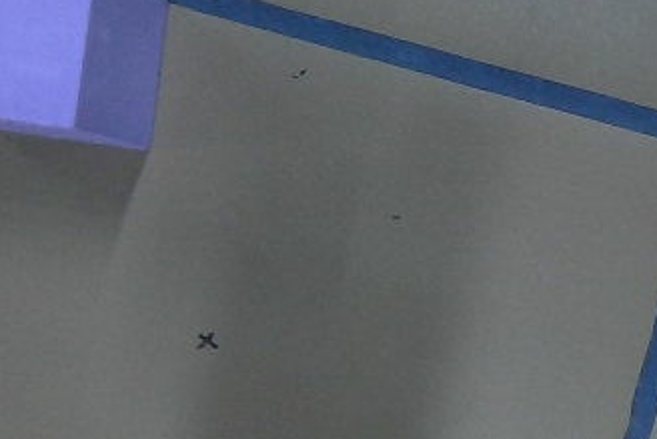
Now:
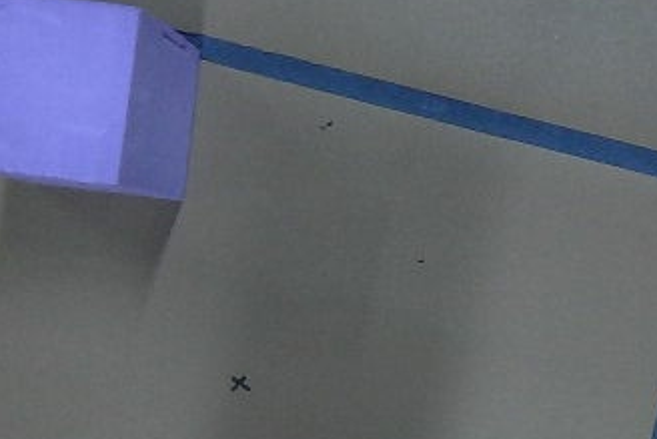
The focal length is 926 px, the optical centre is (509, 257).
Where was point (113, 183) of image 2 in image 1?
[70, 127]
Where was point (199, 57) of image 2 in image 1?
[167, 0]
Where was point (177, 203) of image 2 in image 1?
[143, 153]
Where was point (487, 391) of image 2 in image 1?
[463, 353]
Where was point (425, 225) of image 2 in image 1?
[401, 180]
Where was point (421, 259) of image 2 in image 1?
[396, 215]
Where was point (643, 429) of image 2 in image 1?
[624, 395]
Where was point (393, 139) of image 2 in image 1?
[369, 89]
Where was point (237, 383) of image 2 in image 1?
[204, 341]
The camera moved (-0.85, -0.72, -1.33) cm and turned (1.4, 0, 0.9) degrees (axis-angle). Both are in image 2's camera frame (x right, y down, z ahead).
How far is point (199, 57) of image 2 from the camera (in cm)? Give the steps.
Match in image 1: (167, 0)
Lens distortion: small
Corrected for the turn = (167, 0) rotated by (-1.4, 0, -0.9) degrees = (165, 30)
Shift in x = 165 − 199 = -34 px
Pixels from centre = 165 − 509 = -344 px
Depth = (focal length × move right − pixels from centre × move ahead) / shift = (926 × (-0.85) − (-344) × (-1.33)) / (-34) = (-787.1 − 457.52) / (-34) = -1244.62 / (-34) = 36.6 cm
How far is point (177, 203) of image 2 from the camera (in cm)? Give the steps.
Match in image 1: (143, 153)
Lens distortion: small
Corrected for the turn = (143, 153) rotated by (-1.4, 0, -0.9) degrees = (142, 182)
Shift in x = 142 − 177 = -35 px
Pixels from centre = 142 − 509 = -367 px
Depth = (focal length × move right − pixels from centre × move ahead) / shift = (926 × (-0.85) − (-367) × (-1.33)) / (-35) = (-787.1 − 488.11) / (-35) = -1275.21 / (-35) = 36.4 cm
